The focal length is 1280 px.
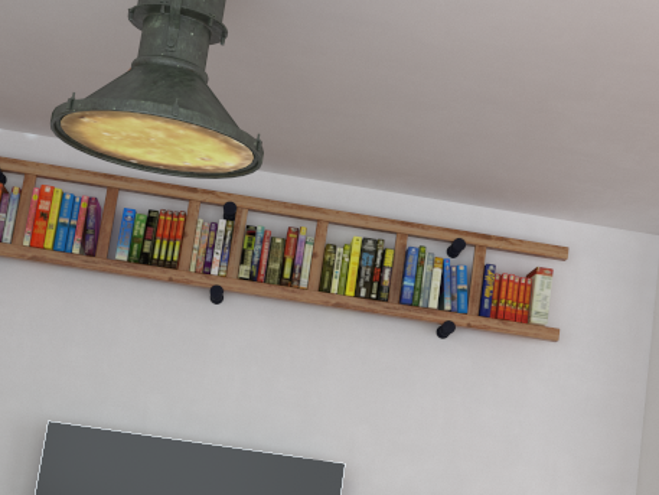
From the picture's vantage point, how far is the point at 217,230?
5.52 m

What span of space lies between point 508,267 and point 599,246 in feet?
1.43

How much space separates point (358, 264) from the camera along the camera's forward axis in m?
5.50

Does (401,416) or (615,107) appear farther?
(401,416)

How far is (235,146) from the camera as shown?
11.2 feet

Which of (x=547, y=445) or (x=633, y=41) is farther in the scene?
(x=547, y=445)

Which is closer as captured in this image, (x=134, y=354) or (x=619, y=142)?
(x=619, y=142)

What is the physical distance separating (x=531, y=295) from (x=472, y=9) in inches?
82.3

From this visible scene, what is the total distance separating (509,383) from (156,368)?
154 centimetres

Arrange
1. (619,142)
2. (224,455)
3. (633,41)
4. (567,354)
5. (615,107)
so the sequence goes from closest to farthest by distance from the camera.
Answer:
(633,41) → (615,107) → (619,142) → (224,455) → (567,354)

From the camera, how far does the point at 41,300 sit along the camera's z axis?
18.1ft

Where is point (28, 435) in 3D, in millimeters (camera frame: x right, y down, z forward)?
(-1269, 792, 5399)

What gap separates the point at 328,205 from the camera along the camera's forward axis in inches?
225

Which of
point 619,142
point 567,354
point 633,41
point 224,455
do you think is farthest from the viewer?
point 567,354

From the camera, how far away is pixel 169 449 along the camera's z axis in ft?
17.2

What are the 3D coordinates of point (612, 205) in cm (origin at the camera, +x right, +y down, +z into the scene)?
(121, -18, 545)

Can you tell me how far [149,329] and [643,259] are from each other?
2240 millimetres

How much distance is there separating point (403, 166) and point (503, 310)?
77 centimetres

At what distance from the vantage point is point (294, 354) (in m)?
5.56

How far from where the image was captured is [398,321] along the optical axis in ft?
18.5

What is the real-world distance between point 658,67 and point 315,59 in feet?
3.67

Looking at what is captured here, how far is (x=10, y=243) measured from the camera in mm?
5415

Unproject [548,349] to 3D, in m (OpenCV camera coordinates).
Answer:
(0.98, 0.46, 5.65)
